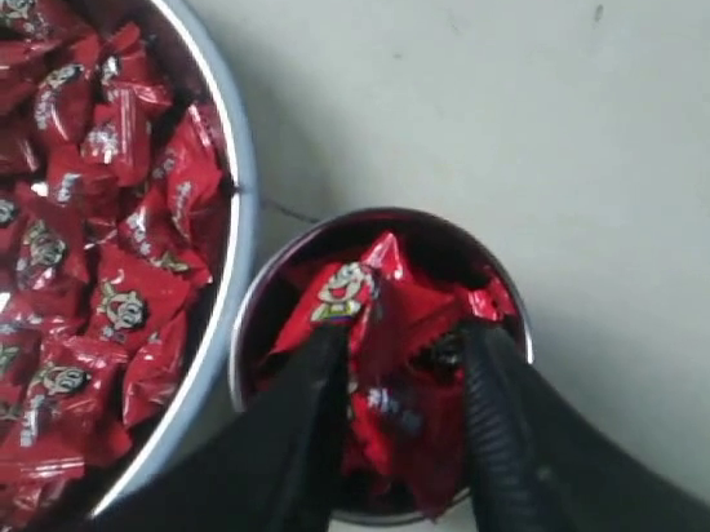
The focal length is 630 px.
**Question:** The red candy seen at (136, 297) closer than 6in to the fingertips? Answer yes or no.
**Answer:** Yes.

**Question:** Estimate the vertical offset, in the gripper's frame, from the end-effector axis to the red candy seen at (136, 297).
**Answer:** Down: 0.9in.

